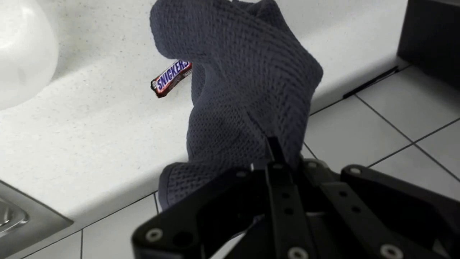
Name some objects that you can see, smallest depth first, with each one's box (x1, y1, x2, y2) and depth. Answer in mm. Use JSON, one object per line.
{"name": "white plastic container", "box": [0, 0, 58, 110], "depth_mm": 365}
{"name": "Snickers candy bar", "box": [151, 60, 192, 98], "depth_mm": 469}
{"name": "stainless steel sink", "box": [0, 181, 73, 259], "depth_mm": 586}

